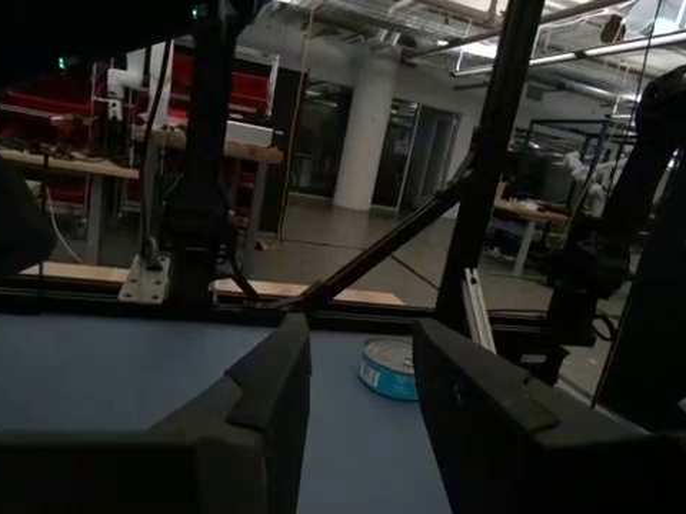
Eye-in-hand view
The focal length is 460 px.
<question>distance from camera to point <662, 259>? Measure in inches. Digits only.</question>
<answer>91.1</answer>
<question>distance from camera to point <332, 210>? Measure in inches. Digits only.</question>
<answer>207.9</answer>
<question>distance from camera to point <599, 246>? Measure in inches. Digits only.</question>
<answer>28.9</answer>
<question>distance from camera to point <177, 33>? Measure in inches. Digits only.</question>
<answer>8.5</answer>
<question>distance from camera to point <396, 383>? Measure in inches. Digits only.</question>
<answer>18.5</answer>
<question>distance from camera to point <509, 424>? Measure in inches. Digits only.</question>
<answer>2.6</answer>
